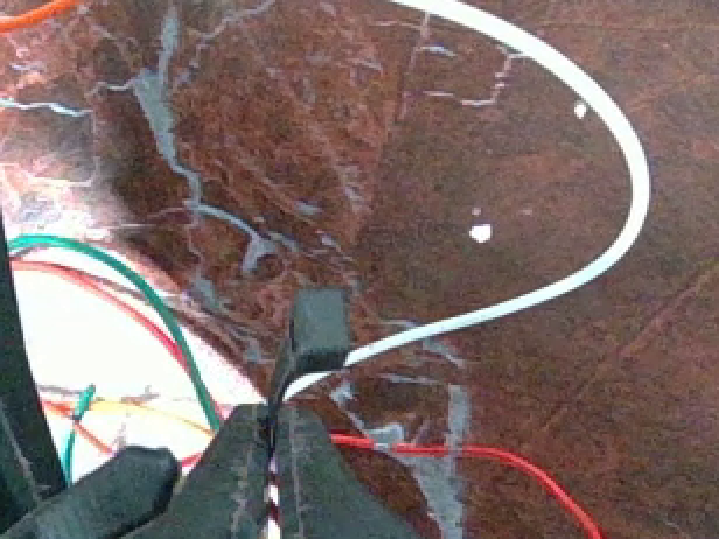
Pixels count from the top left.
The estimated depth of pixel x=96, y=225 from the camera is 175 millimetres.
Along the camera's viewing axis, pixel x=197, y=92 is 170 millimetres out.
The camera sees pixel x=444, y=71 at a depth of 157 millimetres.
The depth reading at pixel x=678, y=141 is 147 millimetres.
